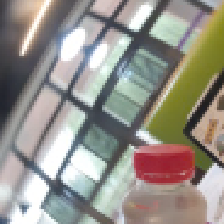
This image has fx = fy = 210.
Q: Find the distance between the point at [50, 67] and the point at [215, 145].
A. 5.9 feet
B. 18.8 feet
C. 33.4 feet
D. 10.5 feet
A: D
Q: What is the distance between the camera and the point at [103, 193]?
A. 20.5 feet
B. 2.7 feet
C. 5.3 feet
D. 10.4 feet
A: D
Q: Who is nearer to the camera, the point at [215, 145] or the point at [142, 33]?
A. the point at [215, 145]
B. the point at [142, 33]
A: A
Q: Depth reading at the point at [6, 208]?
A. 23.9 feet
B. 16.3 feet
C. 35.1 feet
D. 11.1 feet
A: D
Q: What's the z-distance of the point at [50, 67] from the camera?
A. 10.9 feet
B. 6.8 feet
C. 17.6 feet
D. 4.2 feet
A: A
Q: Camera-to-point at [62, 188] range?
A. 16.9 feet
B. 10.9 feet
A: B
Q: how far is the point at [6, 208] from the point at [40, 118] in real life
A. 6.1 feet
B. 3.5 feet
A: A
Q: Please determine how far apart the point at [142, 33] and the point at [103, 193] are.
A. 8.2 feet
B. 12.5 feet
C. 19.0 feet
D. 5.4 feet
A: A
